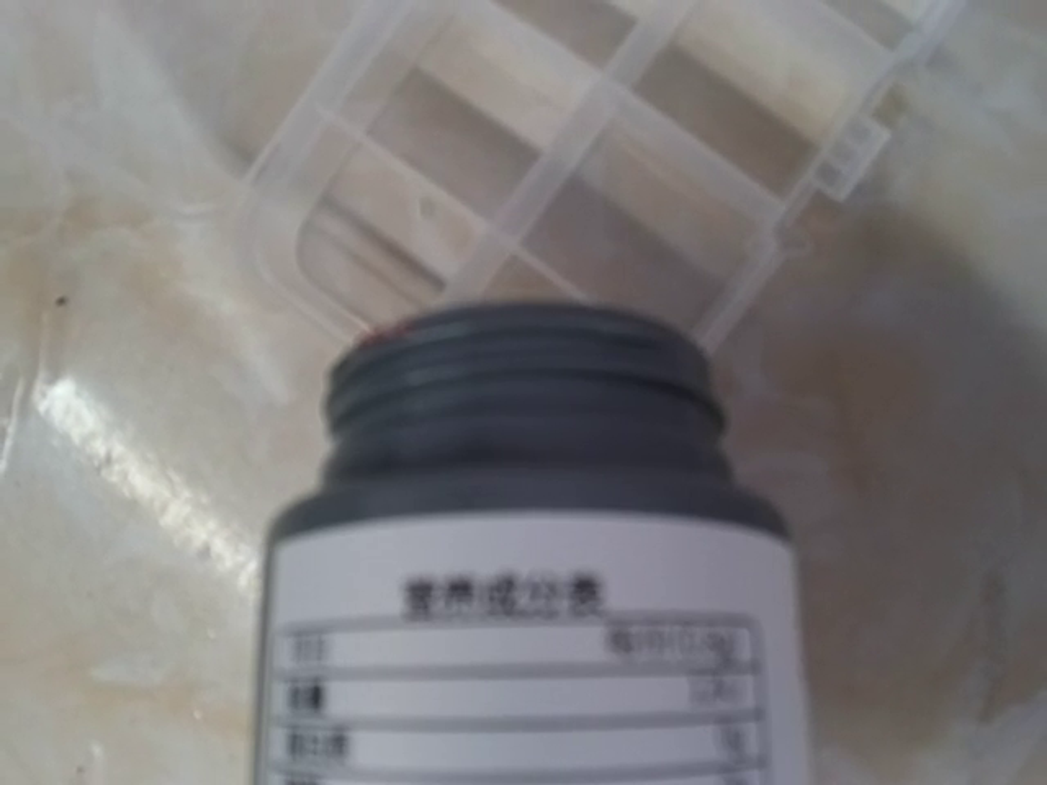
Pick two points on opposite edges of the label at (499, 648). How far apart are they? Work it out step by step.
Actual size: about 4.3 cm
Edges: (267, 648), (799, 648)
Size in pixels = 799 - 267 = 532 px
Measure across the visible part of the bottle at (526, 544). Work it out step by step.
Actual size: about 4.4 cm
Edges: (269, 544), (789, 544)
Size in pixels = 789 - 269 = 520 px
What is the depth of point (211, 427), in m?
0.139
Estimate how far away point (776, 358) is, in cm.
12.3
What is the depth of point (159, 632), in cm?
14.4
